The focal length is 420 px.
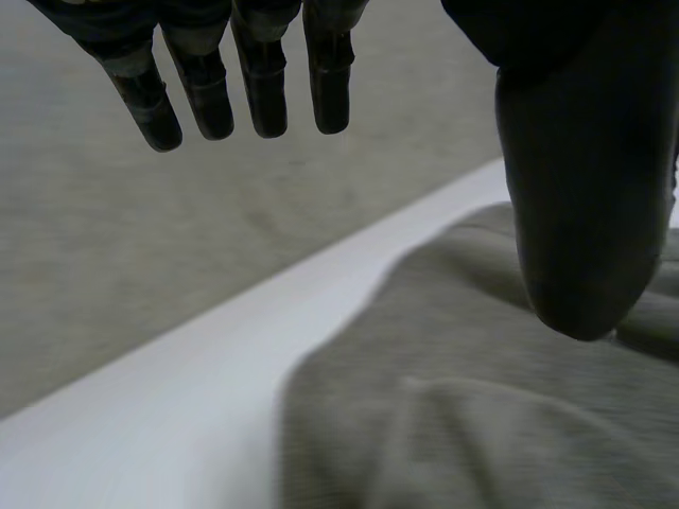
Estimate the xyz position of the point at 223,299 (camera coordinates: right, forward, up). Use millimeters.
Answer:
(-199, 707, -71)

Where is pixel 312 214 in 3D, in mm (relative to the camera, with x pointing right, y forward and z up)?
(-52, 774, 80)

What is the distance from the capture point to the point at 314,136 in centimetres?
75.7

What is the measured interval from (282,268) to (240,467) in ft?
1.460

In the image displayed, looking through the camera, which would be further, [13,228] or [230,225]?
[230,225]

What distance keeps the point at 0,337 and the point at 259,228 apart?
0.395 meters

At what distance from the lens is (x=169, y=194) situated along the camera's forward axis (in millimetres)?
647

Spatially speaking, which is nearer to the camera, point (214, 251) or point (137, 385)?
point (137, 385)

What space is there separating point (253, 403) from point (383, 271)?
27.6cm

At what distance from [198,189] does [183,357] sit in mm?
270

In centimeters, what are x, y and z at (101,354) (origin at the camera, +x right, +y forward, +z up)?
(-36.2, 62.5, -14.6)

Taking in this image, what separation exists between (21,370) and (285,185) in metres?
0.482

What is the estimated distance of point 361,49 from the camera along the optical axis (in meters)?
0.785

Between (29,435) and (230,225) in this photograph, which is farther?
(230,225)

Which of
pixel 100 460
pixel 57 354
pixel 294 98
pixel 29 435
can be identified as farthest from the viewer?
pixel 294 98

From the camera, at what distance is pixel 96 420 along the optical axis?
0.477m

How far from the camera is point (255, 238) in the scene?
0.725 meters

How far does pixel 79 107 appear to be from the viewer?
576 millimetres

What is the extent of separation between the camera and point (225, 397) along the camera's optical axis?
1.414 ft

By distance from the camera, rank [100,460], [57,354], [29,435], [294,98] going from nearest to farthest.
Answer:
[100,460] → [29,435] → [57,354] → [294,98]

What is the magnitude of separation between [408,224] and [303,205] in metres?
0.198

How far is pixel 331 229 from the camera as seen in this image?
79.6cm

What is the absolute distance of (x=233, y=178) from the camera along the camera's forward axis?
27.38 inches
